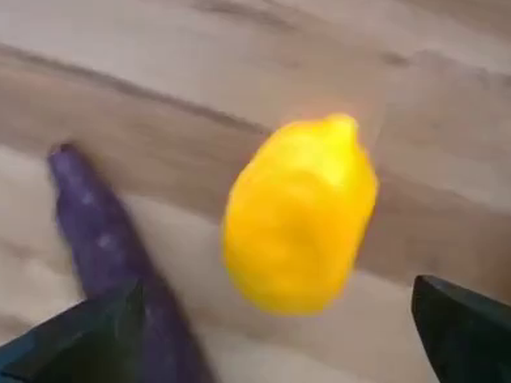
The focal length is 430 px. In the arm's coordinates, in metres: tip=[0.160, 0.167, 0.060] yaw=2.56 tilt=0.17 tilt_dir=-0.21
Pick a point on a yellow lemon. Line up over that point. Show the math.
Yellow lemon: pixel (297, 228)
Going straight down, the gripper lands at: (294, 251)
Gap right in the image ≈ 0.001 m
Gap up in the image ≈ 0.008 m
Image right, in the arm's axes = (cos(yaw), sin(yaw)) = (cos(2.56), sin(2.56)) = (-0.836, 0.549)
Image up, in the arm's axes = (-sin(yaw), cos(yaw)) = (-0.549, -0.836)
Move = gap right · image right + gap up · image up = 0.001 · (-0.836, 0.549) + 0.008 · (-0.549, -0.836) = (-0.005, -0.006) m
Goal = tip + move = (0.160, 0.167) + (-0.005, -0.006) = (0.155, 0.161) m
Length of the move = √((-0.005)² + (-0.006)²) = 0.008 m
Lined up to begin with (within 0.02 m)? 0.008 < 0.02, so yes
